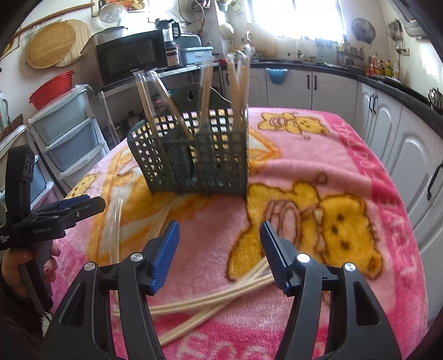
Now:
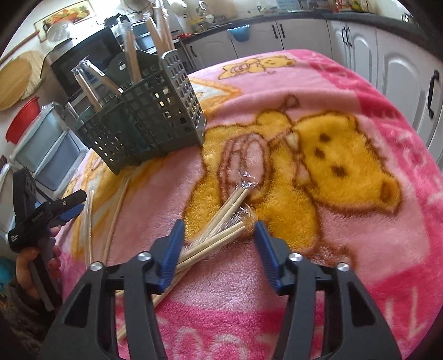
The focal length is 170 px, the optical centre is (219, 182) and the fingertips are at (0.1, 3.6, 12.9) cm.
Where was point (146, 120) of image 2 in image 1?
[208, 163]
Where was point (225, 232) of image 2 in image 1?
[267, 277]
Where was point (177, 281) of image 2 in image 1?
[222, 307]
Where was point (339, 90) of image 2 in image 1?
[359, 176]
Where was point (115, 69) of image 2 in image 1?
[182, 96]
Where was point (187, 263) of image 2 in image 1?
[232, 295]
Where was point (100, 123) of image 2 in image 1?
[159, 148]
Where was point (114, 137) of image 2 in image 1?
[168, 164]
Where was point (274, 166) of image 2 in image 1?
[303, 233]
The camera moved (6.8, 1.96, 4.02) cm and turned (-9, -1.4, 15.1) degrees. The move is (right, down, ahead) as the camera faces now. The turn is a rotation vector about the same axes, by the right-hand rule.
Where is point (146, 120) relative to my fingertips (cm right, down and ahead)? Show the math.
In image 1: (208, 163)
Lens distortion: too large to triangulate
Estimated depth ≈ 18.3 cm
Right of the camera ≈ -8.8 cm
Down from the camera ≈ -7.5 cm
Offset = (right, down, depth) − fingertips = (-8.8, -7.5, 18.3) − (0.1, 3.6, 12.9) = (-8.9, -11.1, 5.4) cm
Between the fingers? no
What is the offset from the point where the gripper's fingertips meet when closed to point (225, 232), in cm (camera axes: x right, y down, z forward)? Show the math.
In image 1: (267, 277)
Lens distortion: too large to triangulate
Estimated depth ≈ 11.9 cm
Right of the camera = (x − centre x) × depth ÷ focal length = (225 − 219) × 11.9 ÷ 170 = 0.4 cm
Down from the camera = (y − centre y) × depth ÷ focal length = (232 − 182) × 11.9 ÷ 170 = 3.5 cm
Offset = (right, down, depth) − fingertips = (0.4, 3.5, 11.9) − (0.1, 3.6, 12.9) = (0.3, -0.1, -1.0) cm
Between the fingers? yes
